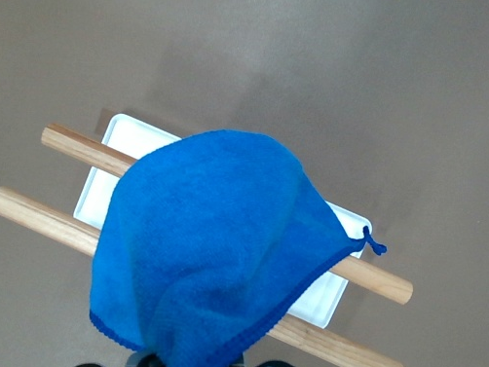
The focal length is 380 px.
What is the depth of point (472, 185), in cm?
31.3
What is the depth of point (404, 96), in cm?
31.3
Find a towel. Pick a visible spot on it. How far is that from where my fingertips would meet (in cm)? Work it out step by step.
Where the fingertips would meet: at (192, 332), depth ≈ 16.4 cm
Towel: at (218, 232), depth ≈ 15.2 cm
Forward = object depth − fingertip depth = 15.2 − 16.4 = -1.2 cm
Right of the fingertips ≈ 1.1 cm
Down from the fingertips ≈ -4.5 cm
Straight-line distance = √(forward² + right² + down²) = √((-1.2)² + 1.1² + (-4.5)²) = 4.8 cm
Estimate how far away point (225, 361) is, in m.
0.107
